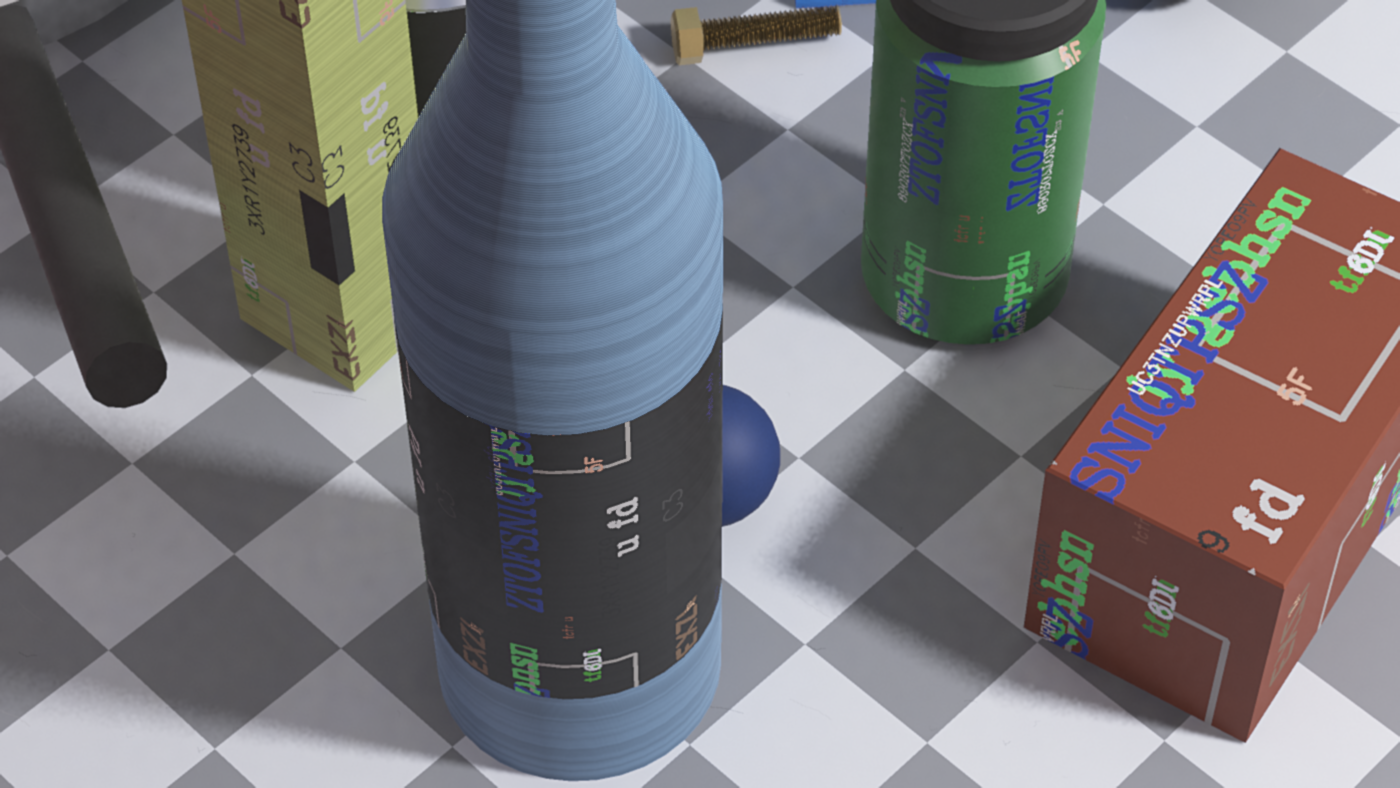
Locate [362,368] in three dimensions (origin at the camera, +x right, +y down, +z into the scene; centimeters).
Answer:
(-9.6, -0.7, 90.7)

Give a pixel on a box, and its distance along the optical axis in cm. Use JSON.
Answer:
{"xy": [1234, 456], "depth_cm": 80.5}

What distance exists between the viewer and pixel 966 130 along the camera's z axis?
2.767ft

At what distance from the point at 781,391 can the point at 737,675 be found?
9.7 cm

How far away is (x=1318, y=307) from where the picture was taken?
0.83 metres

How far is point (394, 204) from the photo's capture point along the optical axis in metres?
0.70

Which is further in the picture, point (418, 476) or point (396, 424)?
point (396, 424)

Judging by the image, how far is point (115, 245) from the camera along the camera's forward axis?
34.00 inches

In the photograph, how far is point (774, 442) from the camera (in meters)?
0.86

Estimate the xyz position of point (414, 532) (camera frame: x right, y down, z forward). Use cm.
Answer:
(-7.9, 3.8, 88.1)

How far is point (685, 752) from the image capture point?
2.748ft

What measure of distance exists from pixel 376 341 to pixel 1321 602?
273 millimetres

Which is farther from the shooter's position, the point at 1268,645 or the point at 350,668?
the point at 350,668

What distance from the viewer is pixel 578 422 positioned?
71.1cm

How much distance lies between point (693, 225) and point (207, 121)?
21.5cm

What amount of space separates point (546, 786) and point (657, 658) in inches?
2.25

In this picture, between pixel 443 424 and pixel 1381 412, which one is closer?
pixel 443 424

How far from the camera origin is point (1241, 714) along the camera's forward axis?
82.9 centimetres
